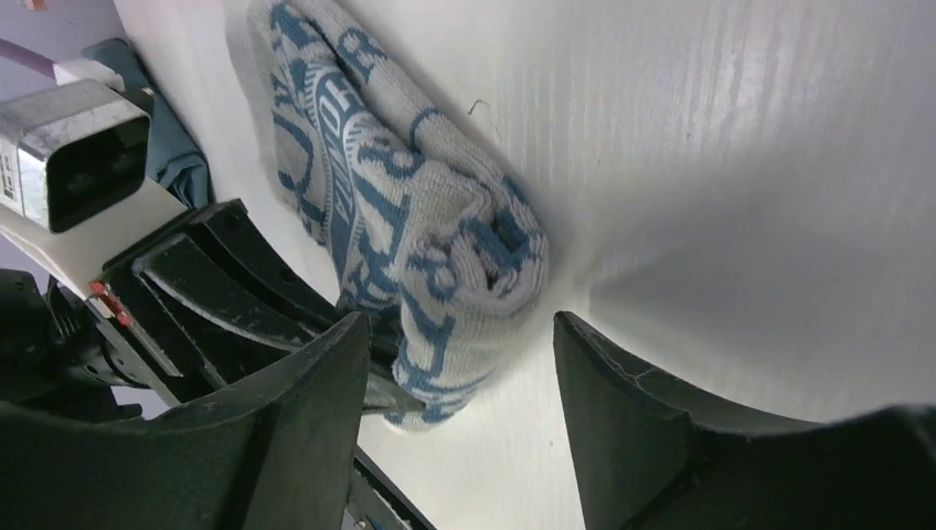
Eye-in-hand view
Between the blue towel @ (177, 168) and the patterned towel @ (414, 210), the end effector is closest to the patterned towel.
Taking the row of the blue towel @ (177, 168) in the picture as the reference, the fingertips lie below it.
